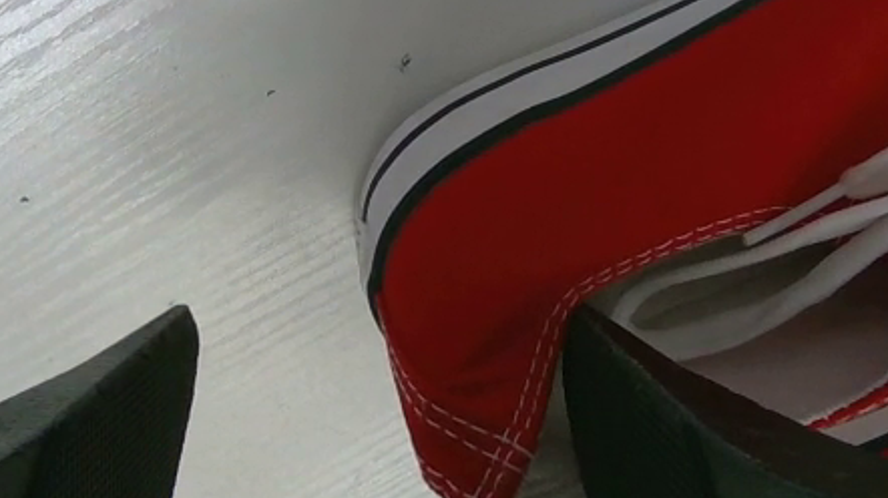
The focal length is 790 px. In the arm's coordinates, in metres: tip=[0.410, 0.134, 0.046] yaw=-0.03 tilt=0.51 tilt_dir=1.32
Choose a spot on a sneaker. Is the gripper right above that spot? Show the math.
Sneaker: pixel (760, 167)
Going straight down, the gripper lands at: (371, 320)
Offset right in the picture: about 0.065 m
Offset up in the picture: about 0.031 m
Picture right, in the arm's axes = (cos(yaw), sin(yaw)) = (cos(-0.03), sin(-0.03)) = (1.000, -0.030)
Picture up, in the arm's axes = (-sin(yaw), cos(yaw)) = (0.030, 1.000)
Move = offset right * picture right + offset up * picture up = 0.065 * (1.000, -0.030) + 0.031 * (0.030, 1.000) = (0.066, 0.029) m
Target = tip + move = (0.410, 0.134) + (0.066, 0.029) = (0.476, 0.163) m
Length of the move = sqrt(0.066^2 + 0.029^2) = 0.072 m
Lined up (within 0.02 m)? 0.072 >= 0.02, so no
